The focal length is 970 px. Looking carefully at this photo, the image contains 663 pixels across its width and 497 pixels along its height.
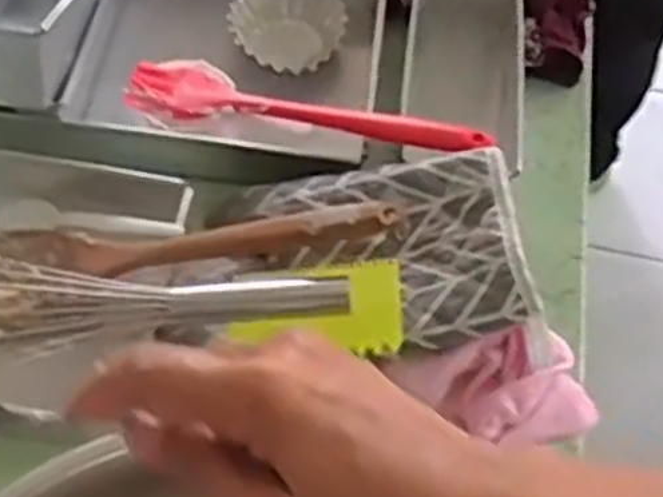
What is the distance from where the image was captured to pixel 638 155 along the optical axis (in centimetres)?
161.3

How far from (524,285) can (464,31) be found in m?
0.294

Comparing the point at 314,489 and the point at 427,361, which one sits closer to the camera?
the point at 314,489

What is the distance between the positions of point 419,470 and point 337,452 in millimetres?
25

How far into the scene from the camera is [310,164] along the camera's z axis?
67.7cm

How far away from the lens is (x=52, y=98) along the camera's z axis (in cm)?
66.0

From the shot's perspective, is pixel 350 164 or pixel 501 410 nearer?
pixel 501 410

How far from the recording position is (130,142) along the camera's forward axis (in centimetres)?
68.8

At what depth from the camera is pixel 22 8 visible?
0.785 metres

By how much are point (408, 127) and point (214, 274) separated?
170 millimetres

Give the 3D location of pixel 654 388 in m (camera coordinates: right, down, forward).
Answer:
(0.464, 0.200, 1.418)

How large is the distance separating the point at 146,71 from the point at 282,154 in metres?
0.122

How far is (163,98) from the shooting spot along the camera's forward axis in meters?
0.688

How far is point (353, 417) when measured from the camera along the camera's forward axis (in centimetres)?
29.8

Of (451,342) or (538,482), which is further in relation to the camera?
(451,342)

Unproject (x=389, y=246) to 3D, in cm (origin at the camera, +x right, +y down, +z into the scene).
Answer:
(3.8, -0.1, 63.5)

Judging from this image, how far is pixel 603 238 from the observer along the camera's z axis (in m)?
1.588

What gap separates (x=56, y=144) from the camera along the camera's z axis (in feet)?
2.261

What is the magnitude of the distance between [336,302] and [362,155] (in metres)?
0.138

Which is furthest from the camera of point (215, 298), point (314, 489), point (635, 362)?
point (635, 362)

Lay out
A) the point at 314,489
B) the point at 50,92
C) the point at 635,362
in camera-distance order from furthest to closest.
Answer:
1. the point at 635,362
2. the point at 50,92
3. the point at 314,489

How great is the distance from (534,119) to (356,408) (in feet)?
1.660

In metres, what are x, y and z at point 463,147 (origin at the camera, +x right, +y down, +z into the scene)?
(0.090, -0.069, 0.666)
